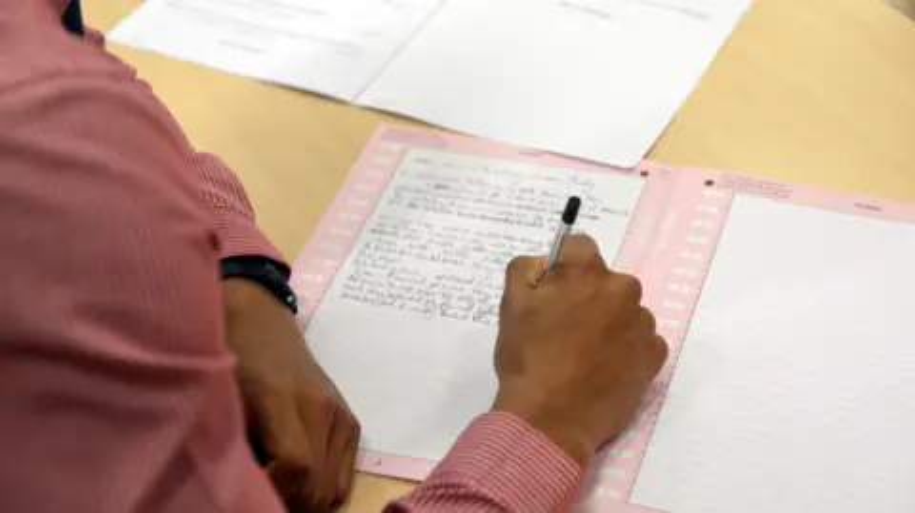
Operator: Compute the depth of the black wristband at (x=262, y=277) in camera coordinates. Roughly is fine.
Robot: 1.4 m or so.
Operator: Compute the depth of the silver pen at (x=561, y=235) in camera coordinates. Roughly is fine.
Robot: 1.4 m or so.
Operator: Compute the depth of pixel (x=294, y=41) in camera coordinates. Roughly is fine.
Robot: 1.7 m or so.
Operator: Compute the depth of pixel (x=29, y=71) in camera coordinates. Roughly is fine.
Robot: 1.0 m or so.
Operator: Compute the depth of pixel (x=338, y=256) in camera coordinates. Roughly is fine.
Robot: 1.5 m or so.
